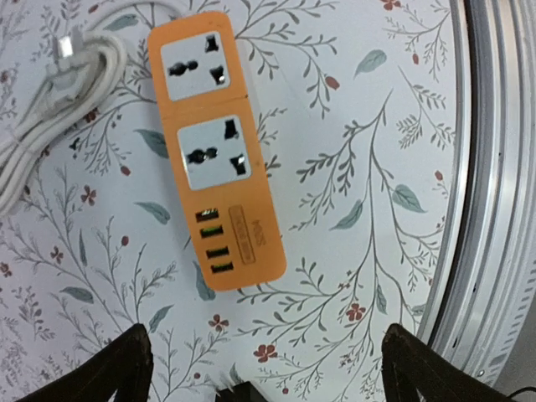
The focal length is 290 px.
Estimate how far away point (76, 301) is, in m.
0.19
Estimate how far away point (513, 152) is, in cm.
18.4
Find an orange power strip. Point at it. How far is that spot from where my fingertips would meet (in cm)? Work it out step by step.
Where the fingertips would meet: at (266, 344), depth ~ 9.3 cm
Orange power strip: at (198, 75), depth ~ 14.0 cm
Ahead = object depth - fingertip depth = 14.0 - 9.3 = 4.7 cm
Right of the fingertips ~ -3.6 cm
Down from the fingertips ~ -11.7 cm
Straight-line distance = sqrt(ahead**2 + right**2 + down**2) = sqrt(4.7**2 + (-3.6)**2 + (-11.7)**2) = 13.1 cm
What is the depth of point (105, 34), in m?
0.14
